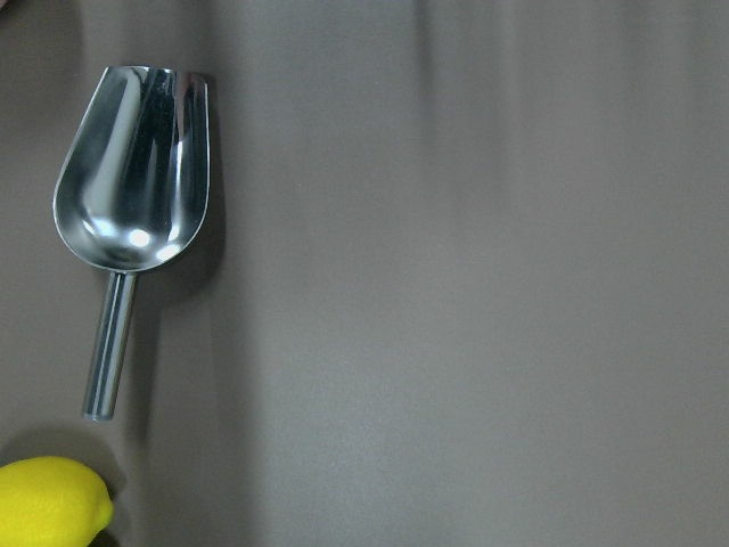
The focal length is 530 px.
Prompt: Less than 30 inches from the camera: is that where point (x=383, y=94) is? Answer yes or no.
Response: Yes.

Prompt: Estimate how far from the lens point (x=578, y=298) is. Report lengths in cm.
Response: Around 38 centimeters.

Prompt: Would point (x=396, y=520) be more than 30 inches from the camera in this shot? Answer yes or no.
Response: No.

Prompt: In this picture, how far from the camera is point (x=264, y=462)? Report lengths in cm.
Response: Around 39 centimeters.

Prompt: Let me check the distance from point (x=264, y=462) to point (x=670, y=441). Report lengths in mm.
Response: Around 301 millimeters.

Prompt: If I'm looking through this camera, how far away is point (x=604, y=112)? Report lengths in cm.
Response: Around 38 centimeters.

